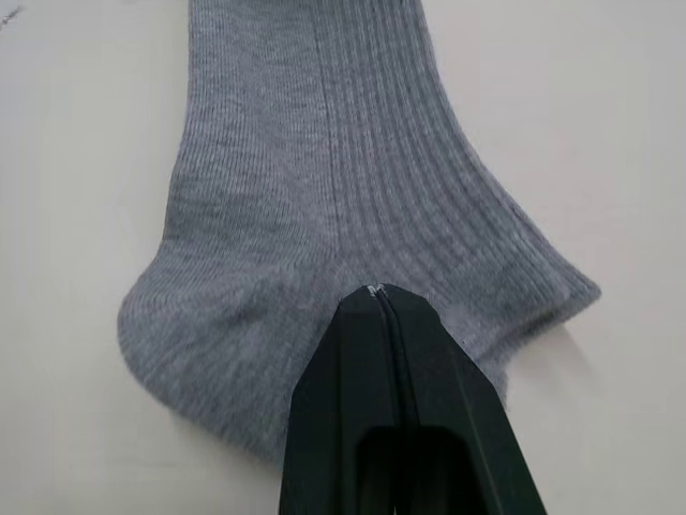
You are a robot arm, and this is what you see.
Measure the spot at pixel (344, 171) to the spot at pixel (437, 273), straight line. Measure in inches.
1.5 inches
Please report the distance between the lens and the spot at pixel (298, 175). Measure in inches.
Somewhere near 4.4 inches.
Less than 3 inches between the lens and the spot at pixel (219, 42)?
nope
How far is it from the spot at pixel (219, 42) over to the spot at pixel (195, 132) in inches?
Estimated: 1.4 inches.
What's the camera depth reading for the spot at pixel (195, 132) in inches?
About 4.1 inches from the camera.
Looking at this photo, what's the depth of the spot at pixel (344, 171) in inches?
Close to 4.5 inches.
